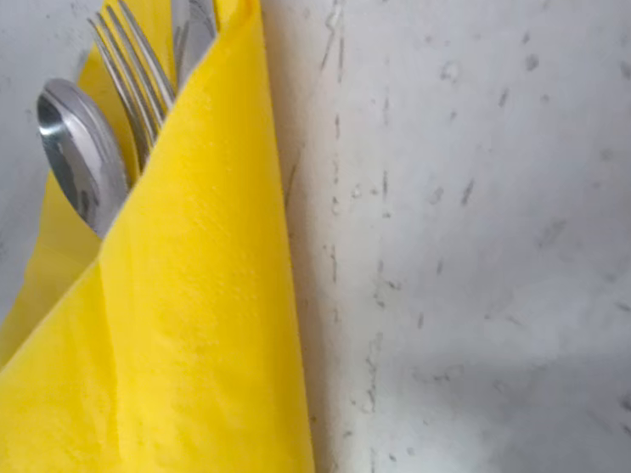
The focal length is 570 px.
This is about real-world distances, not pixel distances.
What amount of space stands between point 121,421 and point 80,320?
0.024m

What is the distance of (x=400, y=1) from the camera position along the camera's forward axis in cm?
11.4

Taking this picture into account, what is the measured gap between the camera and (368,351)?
12.3 centimetres

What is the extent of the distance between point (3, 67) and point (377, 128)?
0.564 ft

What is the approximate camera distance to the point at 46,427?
0.129 m

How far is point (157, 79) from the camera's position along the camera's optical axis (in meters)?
0.150

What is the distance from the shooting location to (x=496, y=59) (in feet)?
0.341

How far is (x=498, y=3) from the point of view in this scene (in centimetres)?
10.3

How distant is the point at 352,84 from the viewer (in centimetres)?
12.2

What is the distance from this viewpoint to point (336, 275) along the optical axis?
127mm

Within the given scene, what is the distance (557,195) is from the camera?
9.9cm

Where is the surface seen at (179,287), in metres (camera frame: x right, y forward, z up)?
(-0.029, 0.119, -0.010)

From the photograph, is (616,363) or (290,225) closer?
(616,363)

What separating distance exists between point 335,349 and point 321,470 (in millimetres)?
28

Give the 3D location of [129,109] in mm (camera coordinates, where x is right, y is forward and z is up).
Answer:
(-54, 161, 34)

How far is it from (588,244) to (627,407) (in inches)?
0.98

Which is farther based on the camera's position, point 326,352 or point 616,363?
point 326,352

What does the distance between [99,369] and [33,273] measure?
0.097 metres

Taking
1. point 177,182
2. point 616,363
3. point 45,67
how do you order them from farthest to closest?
point 45,67
point 177,182
point 616,363

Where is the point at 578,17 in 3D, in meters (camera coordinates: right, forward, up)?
(0.042, 0.096, 0.033)

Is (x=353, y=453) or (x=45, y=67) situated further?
(x=45, y=67)

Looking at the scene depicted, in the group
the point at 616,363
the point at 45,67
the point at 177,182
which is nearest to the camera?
the point at 616,363

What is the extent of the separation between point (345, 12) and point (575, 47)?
0.047 m
